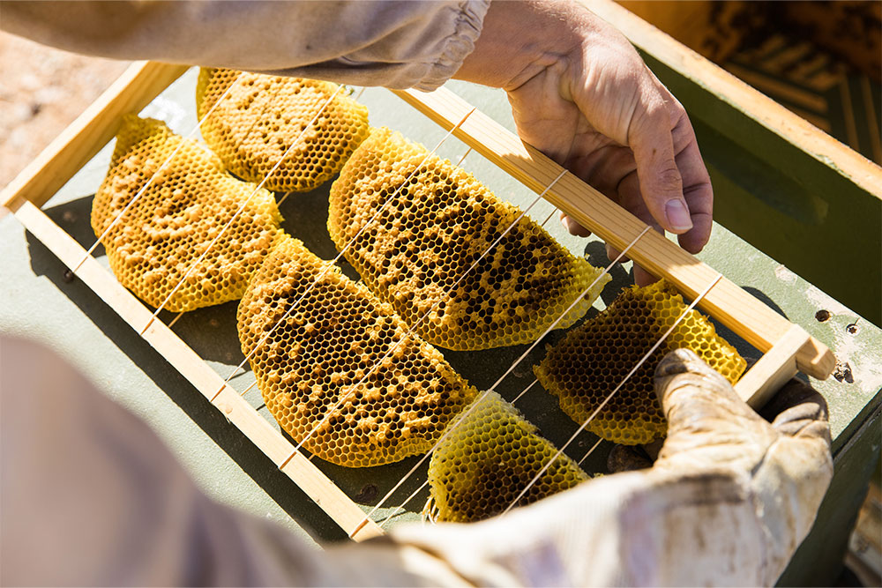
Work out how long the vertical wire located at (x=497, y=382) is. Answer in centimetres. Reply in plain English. Maybe 19.5 centimetres.
